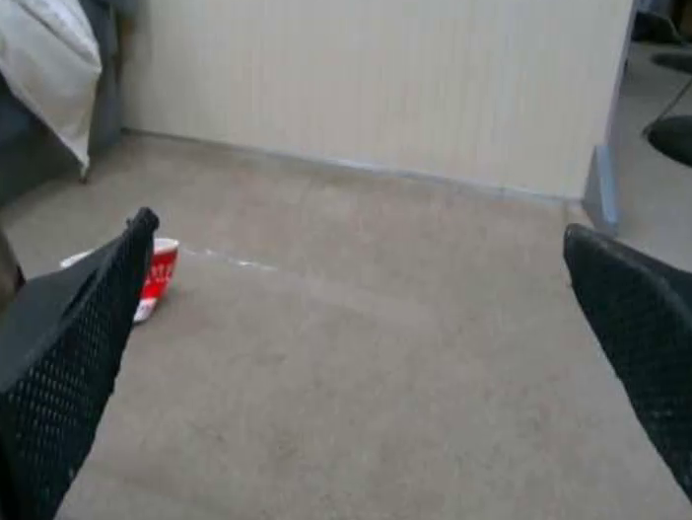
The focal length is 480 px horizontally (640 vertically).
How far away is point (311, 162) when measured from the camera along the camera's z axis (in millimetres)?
1186

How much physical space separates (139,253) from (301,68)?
106.2 centimetres

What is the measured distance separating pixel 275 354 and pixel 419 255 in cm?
33.8

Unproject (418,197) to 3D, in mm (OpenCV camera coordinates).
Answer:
(158, -103, 1067)

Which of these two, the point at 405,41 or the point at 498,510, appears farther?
the point at 405,41

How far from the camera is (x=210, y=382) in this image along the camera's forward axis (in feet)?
2.024

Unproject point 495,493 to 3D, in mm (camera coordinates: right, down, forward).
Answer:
(158, 186, 520)

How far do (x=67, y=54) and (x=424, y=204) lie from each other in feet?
2.480

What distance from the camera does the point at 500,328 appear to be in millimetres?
739

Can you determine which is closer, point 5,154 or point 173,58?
point 5,154

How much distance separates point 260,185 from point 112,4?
0.477 m

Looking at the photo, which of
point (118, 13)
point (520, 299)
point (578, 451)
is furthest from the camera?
point (118, 13)

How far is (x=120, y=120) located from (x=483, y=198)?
931mm

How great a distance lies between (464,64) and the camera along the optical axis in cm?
105.4

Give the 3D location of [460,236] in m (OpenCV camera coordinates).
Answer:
(0.224, -0.036, 0.955)

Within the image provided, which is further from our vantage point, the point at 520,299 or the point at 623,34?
the point at 623,34

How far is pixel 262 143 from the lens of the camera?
120.8cm

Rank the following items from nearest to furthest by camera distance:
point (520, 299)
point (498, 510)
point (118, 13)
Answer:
point (498, 510) → point (520, 299) → point (118, 13)

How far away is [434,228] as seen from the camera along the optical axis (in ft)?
3.179

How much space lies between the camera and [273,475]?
51.7 centimetres

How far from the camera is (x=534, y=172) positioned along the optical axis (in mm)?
1099

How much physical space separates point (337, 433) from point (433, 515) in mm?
130

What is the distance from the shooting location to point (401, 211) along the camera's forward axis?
3.322 feet
